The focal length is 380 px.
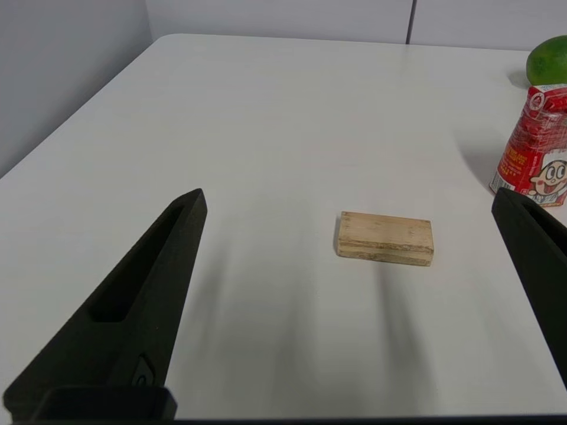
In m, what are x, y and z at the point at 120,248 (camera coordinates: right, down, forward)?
(-0.105, 0.023, 0.259)

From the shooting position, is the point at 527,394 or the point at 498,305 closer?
the point at 527,394

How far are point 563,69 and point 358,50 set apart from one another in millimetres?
266

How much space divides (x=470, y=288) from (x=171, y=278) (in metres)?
0.192

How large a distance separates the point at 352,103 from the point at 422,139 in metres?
0.098

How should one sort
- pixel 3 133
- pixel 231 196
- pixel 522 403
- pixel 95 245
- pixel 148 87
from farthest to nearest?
pixel 148 87 > pixel 3 133 > pixel 231 196 > pixel 95 245 > pixel 522 403

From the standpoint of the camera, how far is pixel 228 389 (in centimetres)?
18.4

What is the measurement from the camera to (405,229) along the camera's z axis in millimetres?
240

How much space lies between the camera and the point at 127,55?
0.547 metres

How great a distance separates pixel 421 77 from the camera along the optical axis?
47.2 cm

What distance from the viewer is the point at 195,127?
0.381m

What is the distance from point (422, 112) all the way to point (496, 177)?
0.468 feet

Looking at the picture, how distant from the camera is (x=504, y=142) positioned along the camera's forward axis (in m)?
0.349

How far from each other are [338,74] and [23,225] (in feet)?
1.213

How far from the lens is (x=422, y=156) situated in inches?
13.14

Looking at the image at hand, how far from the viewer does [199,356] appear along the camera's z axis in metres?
0.198

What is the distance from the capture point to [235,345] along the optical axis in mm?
201

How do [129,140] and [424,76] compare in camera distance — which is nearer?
[129,140]

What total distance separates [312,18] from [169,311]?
0.581 meters

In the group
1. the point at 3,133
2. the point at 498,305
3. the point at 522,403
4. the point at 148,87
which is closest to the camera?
the point at 522,403

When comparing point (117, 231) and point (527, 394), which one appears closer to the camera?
point (527, 394)

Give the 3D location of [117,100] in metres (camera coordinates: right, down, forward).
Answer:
(-0.177, -0.121, 0.432)

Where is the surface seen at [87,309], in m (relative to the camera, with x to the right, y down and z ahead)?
(-0.039, 0.019, 0.080)
